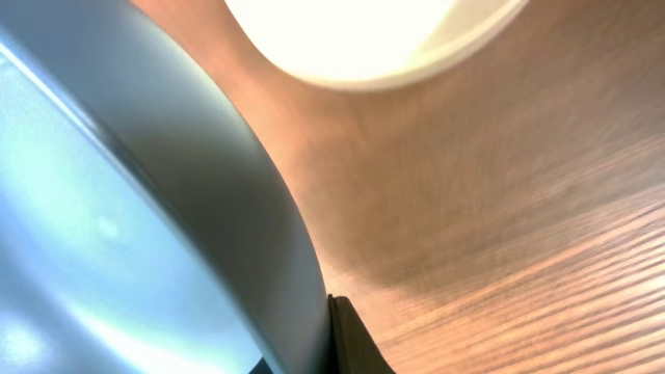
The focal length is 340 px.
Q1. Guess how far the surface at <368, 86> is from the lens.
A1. 229 mm

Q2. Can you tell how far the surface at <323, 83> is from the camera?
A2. 240 mm

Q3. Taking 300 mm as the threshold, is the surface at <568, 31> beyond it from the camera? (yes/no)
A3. no

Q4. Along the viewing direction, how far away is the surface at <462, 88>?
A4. 211 mm

